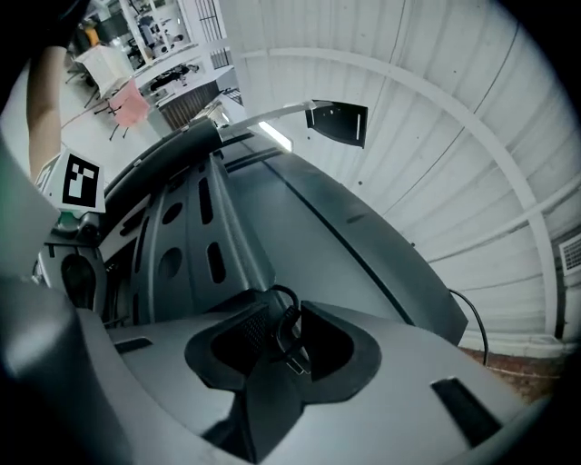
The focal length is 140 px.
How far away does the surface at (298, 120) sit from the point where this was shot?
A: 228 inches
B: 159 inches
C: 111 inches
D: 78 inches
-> D
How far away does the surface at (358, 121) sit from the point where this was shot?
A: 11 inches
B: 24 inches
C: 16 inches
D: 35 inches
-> A
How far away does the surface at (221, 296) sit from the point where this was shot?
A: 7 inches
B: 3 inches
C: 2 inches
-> B
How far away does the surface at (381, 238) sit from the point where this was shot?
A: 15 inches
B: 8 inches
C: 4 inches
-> B
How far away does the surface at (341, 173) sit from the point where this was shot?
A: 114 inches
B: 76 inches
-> B
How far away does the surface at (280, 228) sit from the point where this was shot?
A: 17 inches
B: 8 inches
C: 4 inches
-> B
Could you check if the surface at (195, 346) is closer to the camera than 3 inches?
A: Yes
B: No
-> A
